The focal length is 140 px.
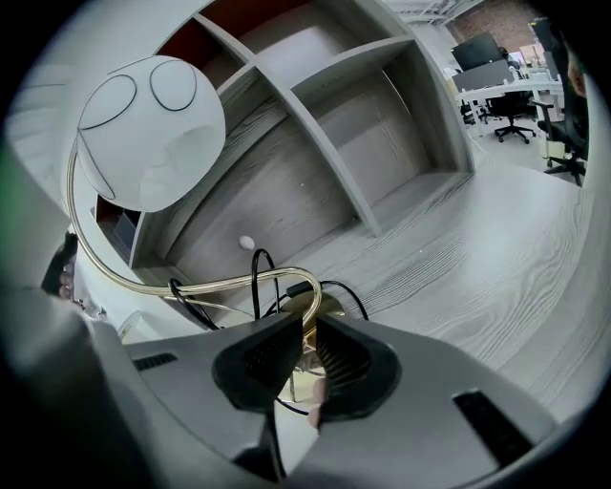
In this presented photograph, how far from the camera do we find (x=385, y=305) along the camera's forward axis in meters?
0.147

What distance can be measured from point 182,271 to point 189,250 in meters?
0.116

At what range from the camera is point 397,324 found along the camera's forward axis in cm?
12.3

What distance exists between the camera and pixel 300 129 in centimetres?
25.4

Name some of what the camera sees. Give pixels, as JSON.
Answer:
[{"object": "globe", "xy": [152, 134]}]

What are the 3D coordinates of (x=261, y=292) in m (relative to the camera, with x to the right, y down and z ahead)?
(-0.121, 0.133, 0.362)

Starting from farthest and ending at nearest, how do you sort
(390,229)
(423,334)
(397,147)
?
(397,147), (390,229), (423,334)

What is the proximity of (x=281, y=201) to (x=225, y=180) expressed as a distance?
145 millimetres

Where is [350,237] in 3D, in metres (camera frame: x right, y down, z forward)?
(0.091, -0.011, 0.292)

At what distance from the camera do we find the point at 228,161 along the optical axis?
269 mm

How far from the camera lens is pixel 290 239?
1.262 ft

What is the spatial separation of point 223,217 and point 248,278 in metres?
0.300

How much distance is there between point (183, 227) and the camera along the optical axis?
361 millimetres

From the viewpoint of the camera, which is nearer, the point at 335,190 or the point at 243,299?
the point at 335,190

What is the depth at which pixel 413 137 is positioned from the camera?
0.247 metres

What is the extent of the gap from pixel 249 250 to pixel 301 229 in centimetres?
16.8

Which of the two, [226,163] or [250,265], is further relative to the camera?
[250,265]

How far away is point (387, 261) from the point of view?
19.1cm
